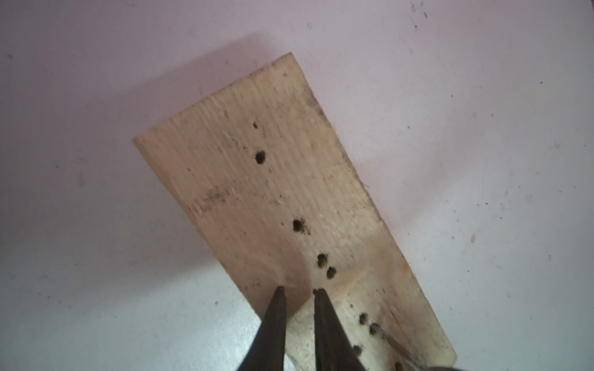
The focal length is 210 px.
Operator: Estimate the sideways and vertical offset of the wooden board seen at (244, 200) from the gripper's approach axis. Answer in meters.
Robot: left: 0.025 m and up: 0.038 m
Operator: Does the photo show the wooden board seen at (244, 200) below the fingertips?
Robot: no
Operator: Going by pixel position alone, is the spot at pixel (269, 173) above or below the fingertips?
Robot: above
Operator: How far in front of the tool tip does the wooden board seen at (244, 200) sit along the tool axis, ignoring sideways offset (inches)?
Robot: approx. 0.8 in
